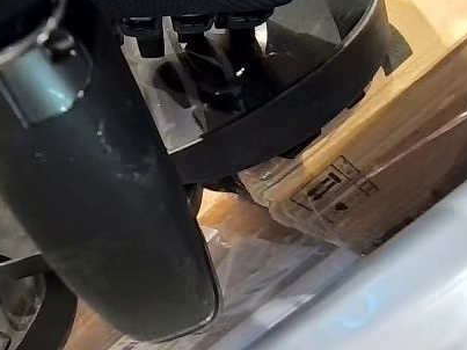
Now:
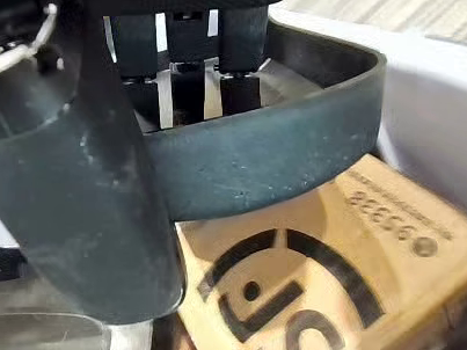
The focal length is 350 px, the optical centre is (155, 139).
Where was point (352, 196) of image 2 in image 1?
out of view
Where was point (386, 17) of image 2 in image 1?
out of view
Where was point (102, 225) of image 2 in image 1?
moved
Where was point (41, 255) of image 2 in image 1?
on the gripper
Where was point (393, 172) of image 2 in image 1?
out of view
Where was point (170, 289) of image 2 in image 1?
on the gripper
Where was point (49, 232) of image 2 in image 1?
on the gripper
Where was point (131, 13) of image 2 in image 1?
on the gripper
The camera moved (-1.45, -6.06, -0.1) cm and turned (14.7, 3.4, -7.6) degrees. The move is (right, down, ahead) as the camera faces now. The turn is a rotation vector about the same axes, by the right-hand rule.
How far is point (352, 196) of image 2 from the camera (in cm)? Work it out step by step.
Same point in image 1: out of view, so can't triangulate
Depth: about 17.5 cm
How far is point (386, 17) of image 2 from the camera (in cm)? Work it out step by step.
Same point in image 1: out of view, so can't triangulate
Depth: about 80.5 cm
